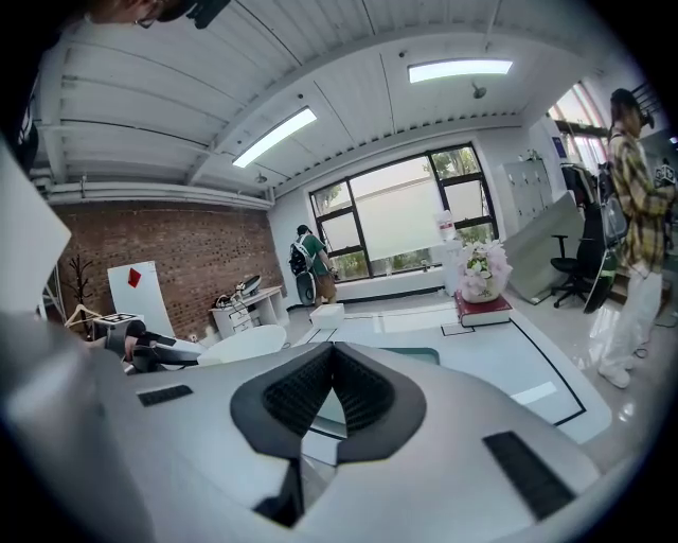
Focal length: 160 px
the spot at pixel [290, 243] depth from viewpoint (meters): 3.6
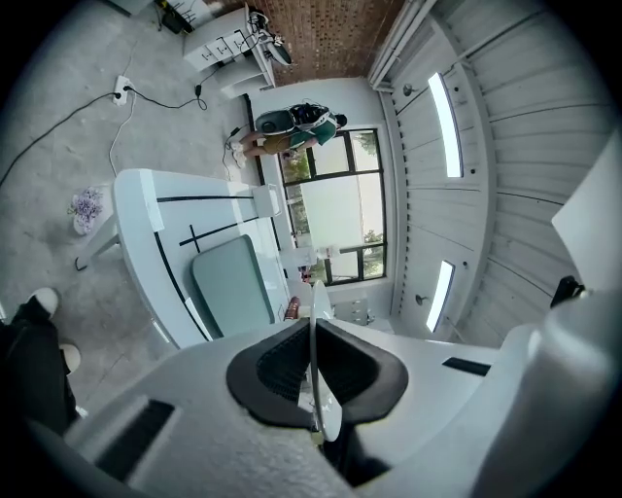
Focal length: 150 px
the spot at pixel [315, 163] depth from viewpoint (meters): 2.8
